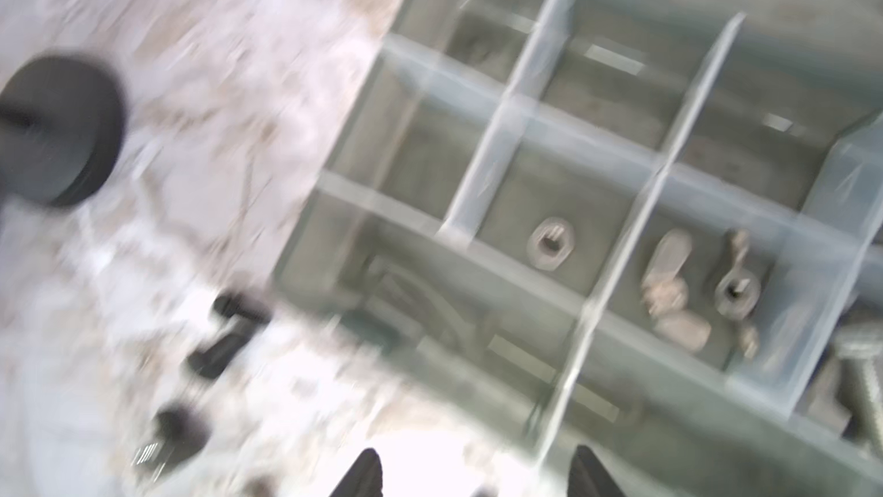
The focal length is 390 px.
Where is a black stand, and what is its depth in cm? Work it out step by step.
Position in the image: (60, 114)
Opposite edges: (20, 68), (54, 206)
Span in pixels = sqrt((54 - 20)^2 + (206 - 68)^2) = 142 px
Physical span ≈ 10.4 cm
Distance from the camera = focal length * physical span / span in pixels = 390 * 10.4 / 142 = 28.6 cm
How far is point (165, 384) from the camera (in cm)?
26.0
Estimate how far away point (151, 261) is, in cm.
27.2
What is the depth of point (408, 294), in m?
0.230
